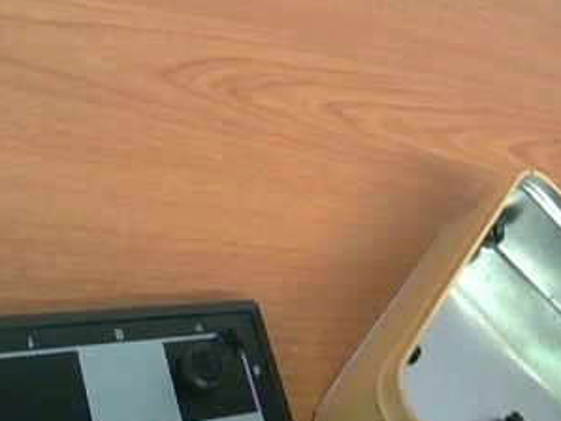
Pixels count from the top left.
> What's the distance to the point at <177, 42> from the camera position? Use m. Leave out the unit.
0.380
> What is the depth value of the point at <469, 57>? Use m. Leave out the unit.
0.518
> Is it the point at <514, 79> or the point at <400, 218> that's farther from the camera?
point at <514, 79>
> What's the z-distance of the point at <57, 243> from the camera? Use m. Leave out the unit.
0.286
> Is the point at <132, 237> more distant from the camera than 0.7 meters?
No.
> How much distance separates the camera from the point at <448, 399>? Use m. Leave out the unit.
0.342
